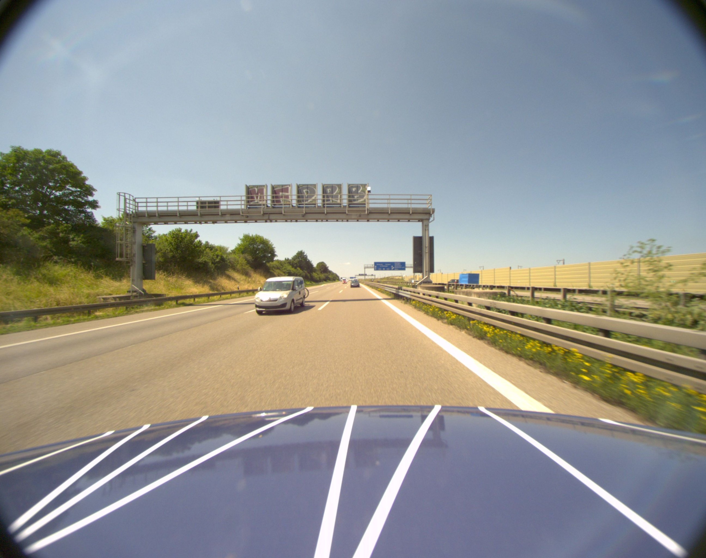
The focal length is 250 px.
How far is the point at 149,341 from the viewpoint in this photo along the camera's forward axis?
738cm

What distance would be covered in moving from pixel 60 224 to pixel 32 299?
953 cm

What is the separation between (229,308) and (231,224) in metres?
6.45

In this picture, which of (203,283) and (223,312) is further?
(203,283)

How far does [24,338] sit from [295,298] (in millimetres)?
9375

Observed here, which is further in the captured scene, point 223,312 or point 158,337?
point 223,312

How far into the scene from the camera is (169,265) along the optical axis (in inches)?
1069

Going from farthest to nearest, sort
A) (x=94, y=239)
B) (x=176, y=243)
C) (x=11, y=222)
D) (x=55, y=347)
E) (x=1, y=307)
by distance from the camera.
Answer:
(x=176, y=243) > (x=94, y=239) > (x=11, y=222) > (x=1, y=307) > (x=55, y=347)

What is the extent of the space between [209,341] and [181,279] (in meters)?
24.8

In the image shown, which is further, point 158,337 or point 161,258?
point 161,258

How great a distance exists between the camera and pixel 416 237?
18.3 metres

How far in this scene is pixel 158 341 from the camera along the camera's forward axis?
7.37m

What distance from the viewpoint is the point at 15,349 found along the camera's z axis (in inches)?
276

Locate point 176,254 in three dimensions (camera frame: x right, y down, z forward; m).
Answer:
(-21.44, -3.27, 29.91)

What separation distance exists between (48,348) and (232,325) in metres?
4.75

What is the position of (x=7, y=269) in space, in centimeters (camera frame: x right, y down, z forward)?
(-2019, -71, 1444)

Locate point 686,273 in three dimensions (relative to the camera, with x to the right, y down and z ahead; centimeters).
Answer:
(2790, -72, 2083)

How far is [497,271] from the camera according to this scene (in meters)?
48.8

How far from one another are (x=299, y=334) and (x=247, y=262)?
48130 millimetres

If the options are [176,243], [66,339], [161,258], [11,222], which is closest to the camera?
[66,339]

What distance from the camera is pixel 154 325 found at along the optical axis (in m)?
10.5

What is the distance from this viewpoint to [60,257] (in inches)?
709

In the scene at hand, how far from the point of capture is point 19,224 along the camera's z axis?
1528cm
